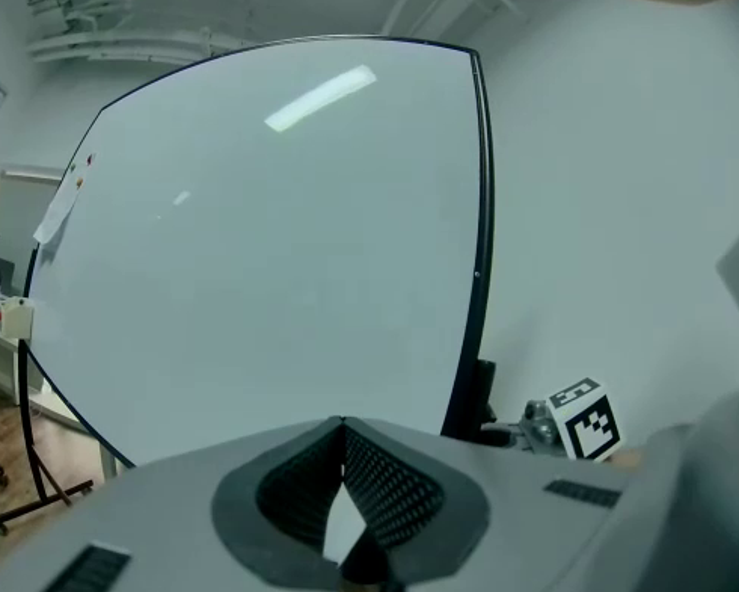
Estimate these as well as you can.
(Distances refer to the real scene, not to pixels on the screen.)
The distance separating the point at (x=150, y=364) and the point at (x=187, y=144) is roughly 14.7 inches.
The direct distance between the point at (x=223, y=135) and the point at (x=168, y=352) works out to 14.1 inches.
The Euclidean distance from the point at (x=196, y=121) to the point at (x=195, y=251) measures 10.4 inches.
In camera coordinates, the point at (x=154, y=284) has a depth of 9.9 inches.
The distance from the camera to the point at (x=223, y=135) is 11.3 inches.
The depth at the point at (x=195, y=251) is 10.4 inches.
